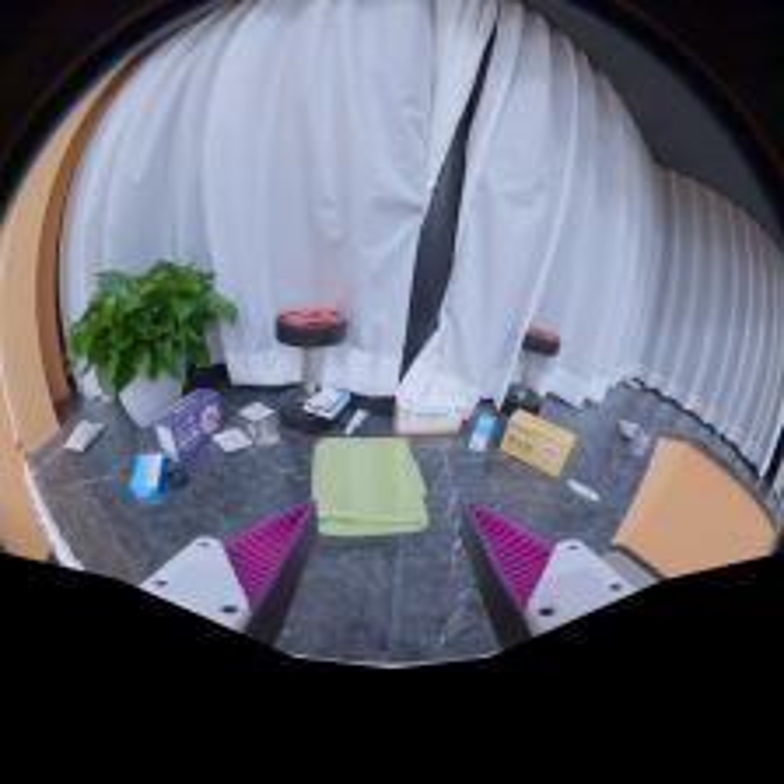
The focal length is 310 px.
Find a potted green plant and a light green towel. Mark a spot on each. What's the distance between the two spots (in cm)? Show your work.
Potted green plant: pixel (141, 337), depth ≈ 45.0 cm
Light green towel: pixel (362, 484), depth ≈ 52.7 cm
Gap across the image ≈ 52.8 cm
Depth gap = 52.7 - 45.0 = 7.7 cm
Straight-line distance = sqrt(gap across the image^2 + depth gap^2) = sqrt(52.8^2 + 7.7^2) = 53.4 cm
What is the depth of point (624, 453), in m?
0.756
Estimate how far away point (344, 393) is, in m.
0.745
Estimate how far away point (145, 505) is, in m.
0.394
